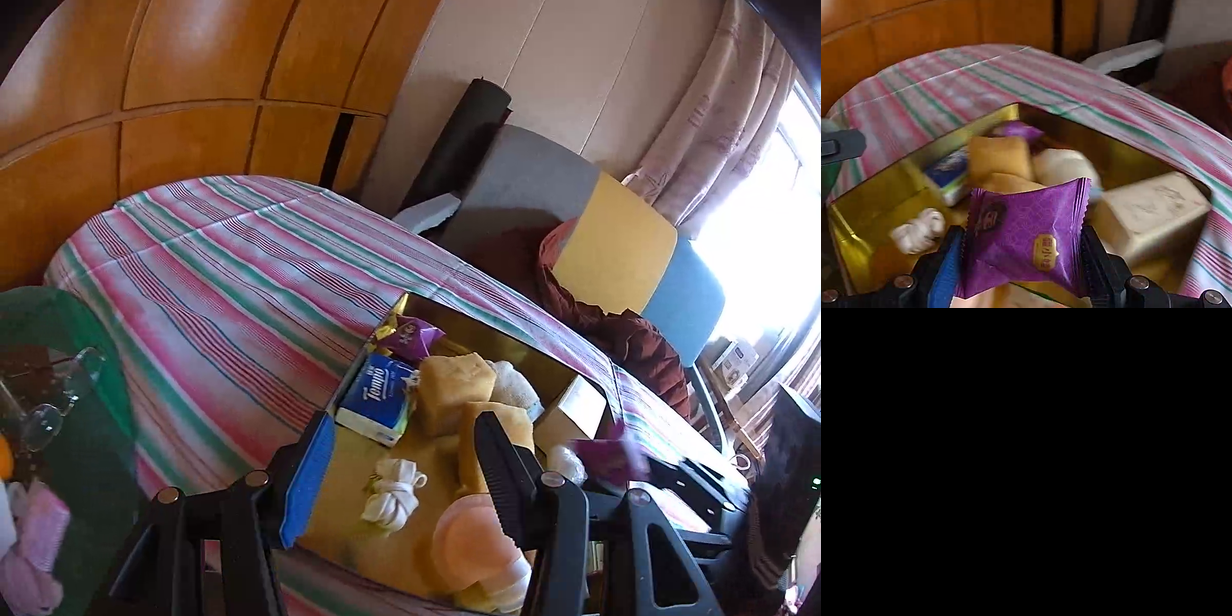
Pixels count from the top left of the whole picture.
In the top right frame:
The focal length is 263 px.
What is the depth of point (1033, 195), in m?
0.107
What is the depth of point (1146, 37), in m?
0.898
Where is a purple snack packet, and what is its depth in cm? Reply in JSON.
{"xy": [1026, 239], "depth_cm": 9.4}
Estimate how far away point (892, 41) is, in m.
0.683
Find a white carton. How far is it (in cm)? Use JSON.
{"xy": [1151, 213], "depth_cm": 18.4}
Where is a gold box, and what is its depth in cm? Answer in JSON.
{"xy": [860, 205], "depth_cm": 23.6}
